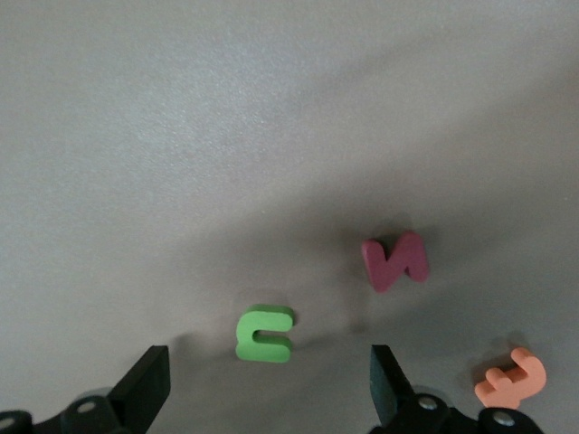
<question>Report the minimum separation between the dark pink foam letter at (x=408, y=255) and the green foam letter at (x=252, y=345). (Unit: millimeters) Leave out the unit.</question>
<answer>36</answer>
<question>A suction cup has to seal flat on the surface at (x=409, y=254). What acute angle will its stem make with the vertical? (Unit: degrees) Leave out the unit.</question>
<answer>3</answer>
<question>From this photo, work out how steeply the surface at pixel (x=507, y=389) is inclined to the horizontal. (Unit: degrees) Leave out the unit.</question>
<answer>3</answer>
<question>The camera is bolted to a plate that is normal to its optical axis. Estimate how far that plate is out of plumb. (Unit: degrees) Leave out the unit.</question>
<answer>83</answer>
